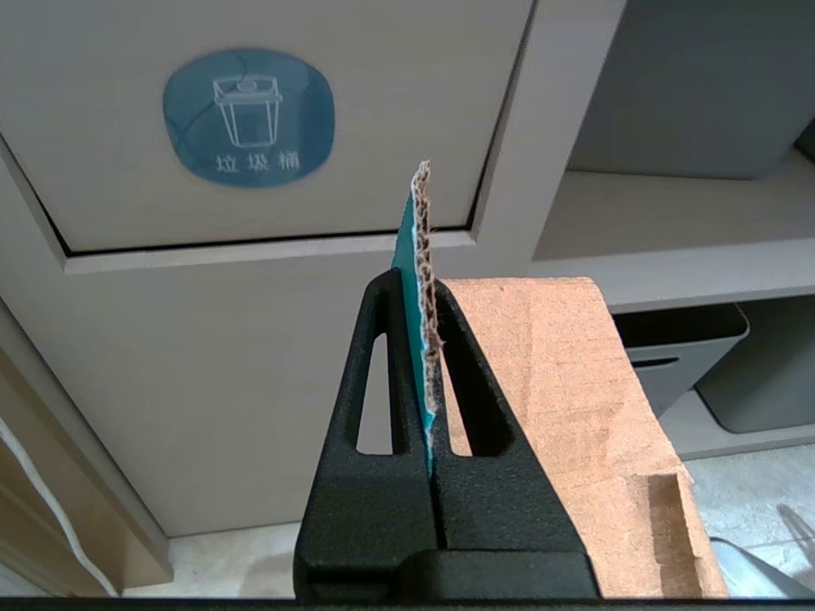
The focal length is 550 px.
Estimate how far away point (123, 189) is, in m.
0.366
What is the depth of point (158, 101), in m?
0.313
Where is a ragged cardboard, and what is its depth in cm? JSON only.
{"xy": [541, 319], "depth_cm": 15.8}
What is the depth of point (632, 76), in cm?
55.4
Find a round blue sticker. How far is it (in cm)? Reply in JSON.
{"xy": [246, 100], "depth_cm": 31.8}
